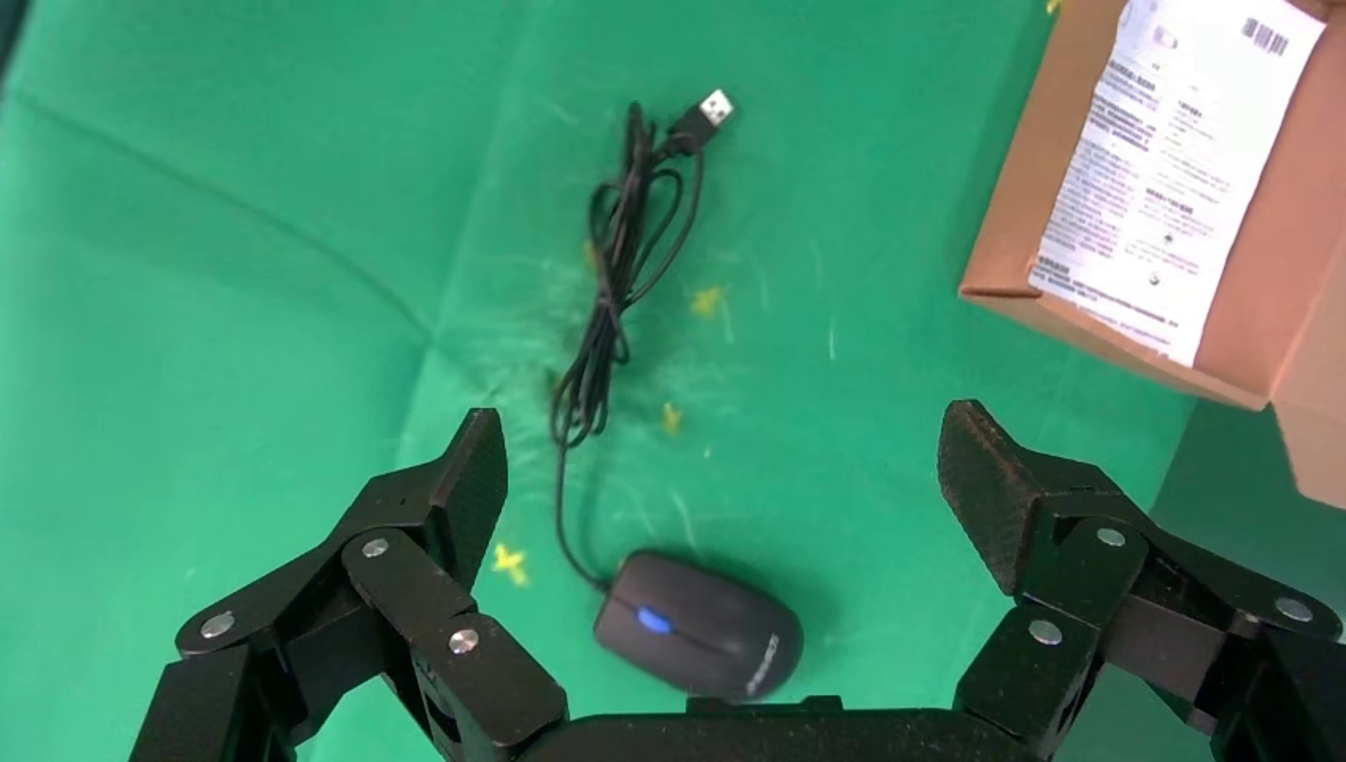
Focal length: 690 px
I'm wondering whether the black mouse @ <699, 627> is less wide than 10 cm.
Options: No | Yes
Yes
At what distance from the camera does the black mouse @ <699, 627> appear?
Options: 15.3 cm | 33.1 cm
33.1 cm
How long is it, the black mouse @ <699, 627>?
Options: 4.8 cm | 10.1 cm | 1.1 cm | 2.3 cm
10.1 cm
